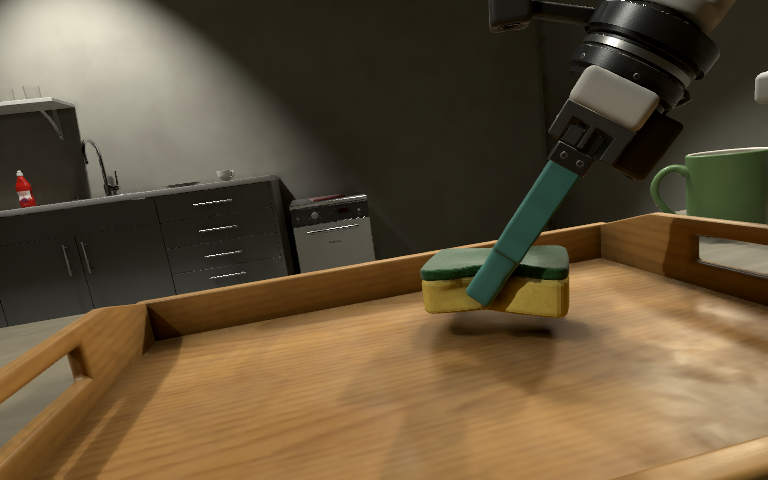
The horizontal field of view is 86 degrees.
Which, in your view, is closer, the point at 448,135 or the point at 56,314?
the point at 56,314

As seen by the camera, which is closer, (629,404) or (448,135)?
(629,404)

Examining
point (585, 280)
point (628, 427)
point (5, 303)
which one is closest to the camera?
point (628, 427)

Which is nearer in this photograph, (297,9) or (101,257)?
(101,257)

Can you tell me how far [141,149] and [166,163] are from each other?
0.558ft

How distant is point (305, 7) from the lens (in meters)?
2.76

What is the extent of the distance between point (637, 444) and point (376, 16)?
3129mm

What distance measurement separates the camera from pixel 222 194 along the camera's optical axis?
7.541ft

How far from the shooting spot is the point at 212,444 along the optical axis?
20.9cm

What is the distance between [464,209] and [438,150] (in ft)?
1.61

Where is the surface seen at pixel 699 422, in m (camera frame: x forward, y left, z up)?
(0.179, -0.136, -0.079)

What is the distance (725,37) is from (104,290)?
324.2 cm

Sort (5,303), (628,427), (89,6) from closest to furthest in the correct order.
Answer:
(628,427), (5,303), (89,6)

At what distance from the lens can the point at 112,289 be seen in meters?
2.27

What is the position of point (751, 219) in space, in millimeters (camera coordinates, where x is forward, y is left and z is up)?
(457, -405, 23)

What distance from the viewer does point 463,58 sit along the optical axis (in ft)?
9.83

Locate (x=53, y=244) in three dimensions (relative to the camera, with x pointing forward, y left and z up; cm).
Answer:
(218.6, 174.1, -2.4)

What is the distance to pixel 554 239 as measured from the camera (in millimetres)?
420

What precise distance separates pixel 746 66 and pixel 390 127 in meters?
1.93

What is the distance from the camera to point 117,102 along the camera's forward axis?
264.5cm

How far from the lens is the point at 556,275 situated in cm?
25.1

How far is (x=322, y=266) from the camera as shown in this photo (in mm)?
2481

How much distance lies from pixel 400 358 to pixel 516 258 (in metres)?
0.10
